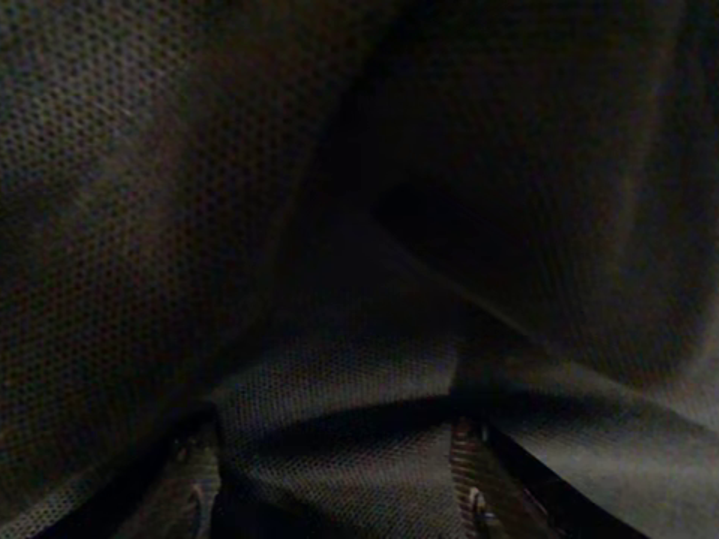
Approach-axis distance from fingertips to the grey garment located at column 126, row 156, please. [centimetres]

0.6 centimetres

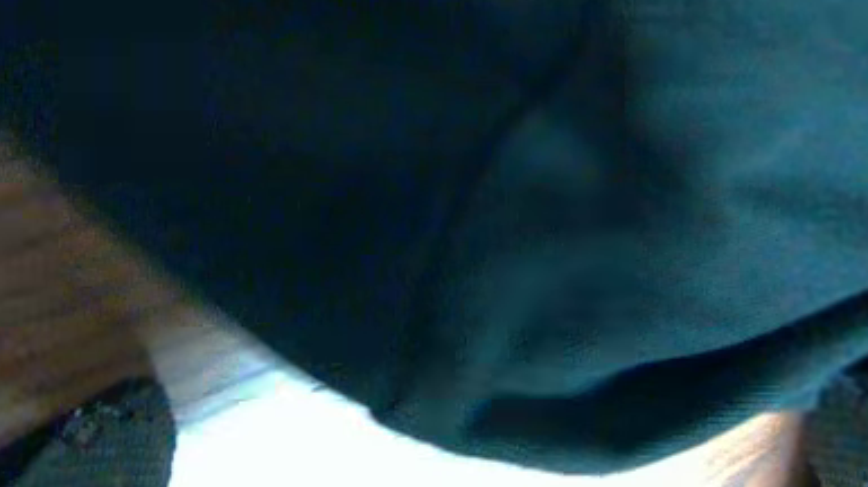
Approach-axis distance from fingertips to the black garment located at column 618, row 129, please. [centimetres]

4.2 centimetres

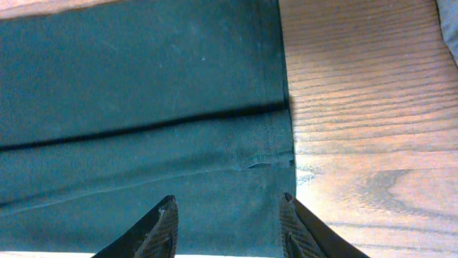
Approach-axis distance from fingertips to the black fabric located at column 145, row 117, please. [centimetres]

12.7 centimetres

